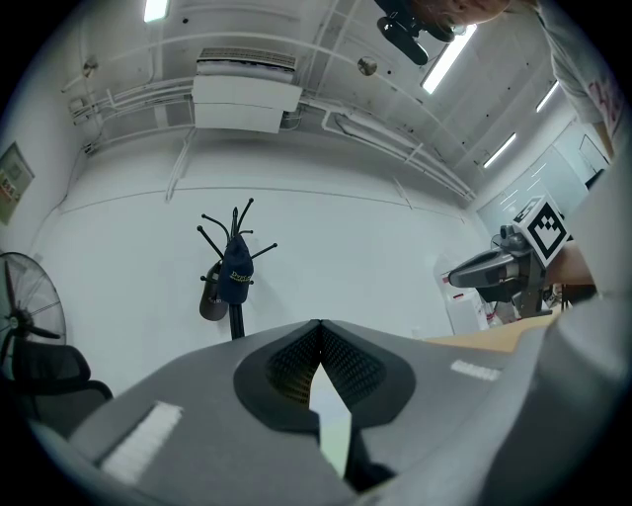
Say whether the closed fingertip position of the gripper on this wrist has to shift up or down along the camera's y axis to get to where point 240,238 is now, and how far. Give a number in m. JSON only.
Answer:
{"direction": "up", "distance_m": 0.098}

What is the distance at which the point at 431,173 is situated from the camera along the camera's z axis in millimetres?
1998

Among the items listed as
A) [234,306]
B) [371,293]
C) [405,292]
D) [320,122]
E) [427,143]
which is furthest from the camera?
[427,143]

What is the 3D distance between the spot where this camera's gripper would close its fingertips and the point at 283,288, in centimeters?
72.8

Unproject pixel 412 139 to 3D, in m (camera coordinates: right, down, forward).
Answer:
(1.308, -1.524, 1.579)

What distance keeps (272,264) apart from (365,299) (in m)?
0.634

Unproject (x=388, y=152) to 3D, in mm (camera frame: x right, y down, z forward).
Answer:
(896, -1231, 1590)

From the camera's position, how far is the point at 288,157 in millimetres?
1418

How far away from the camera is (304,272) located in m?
0.877

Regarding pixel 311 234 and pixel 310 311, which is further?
pixel 311 234

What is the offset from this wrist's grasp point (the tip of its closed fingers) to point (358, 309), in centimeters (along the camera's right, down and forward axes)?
(24.8, 32.4, 76.3)

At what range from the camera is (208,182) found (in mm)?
940

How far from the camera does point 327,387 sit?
59.9cm

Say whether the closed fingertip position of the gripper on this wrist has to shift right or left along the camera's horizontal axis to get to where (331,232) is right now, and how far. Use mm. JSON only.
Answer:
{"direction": "right", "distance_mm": 91}

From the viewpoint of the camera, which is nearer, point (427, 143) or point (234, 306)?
point (234, 306)

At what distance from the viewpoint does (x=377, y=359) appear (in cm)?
5.2

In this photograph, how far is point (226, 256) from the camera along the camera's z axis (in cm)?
50.3

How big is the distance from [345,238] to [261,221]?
2.008 feet

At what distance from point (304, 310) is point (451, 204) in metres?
4.128

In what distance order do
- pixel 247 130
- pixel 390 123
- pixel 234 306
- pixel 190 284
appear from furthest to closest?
pixel 390 123 > pixel 247 130 > pixel 190 284 > pixel 234 306

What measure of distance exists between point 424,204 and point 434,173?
2.124 ft

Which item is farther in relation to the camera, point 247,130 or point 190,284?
point 247,130

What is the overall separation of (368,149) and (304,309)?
2.588 m

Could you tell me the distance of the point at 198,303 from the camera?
59.8cm

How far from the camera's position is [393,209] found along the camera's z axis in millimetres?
1565

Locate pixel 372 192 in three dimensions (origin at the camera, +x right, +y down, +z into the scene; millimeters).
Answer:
(626, -655, 1581)

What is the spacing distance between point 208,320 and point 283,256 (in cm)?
53.2
